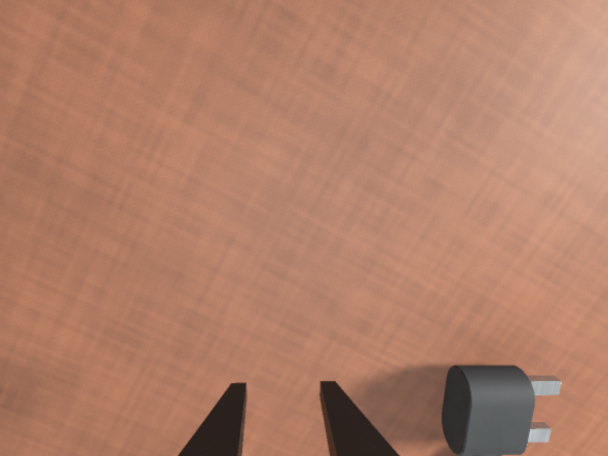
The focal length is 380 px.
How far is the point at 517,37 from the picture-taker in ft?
0.446

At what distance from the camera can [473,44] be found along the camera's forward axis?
0.135 metres

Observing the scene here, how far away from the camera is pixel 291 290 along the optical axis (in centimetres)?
14.7

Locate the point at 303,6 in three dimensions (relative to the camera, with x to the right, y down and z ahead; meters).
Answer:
(-0.001, -0.073, 0.127)

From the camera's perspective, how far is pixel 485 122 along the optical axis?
14.1 cm

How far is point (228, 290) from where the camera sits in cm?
14.4

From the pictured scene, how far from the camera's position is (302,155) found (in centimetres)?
13.7

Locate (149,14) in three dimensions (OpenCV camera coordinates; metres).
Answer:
(-0.051, -0.070, 0.123)

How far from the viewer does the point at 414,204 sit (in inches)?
5.69

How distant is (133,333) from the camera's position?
14.4cm

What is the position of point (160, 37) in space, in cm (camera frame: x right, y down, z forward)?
(-4.8, -6.3, 12.5)

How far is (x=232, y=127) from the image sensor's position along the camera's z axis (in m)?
0.133

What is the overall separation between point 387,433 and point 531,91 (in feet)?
0.484
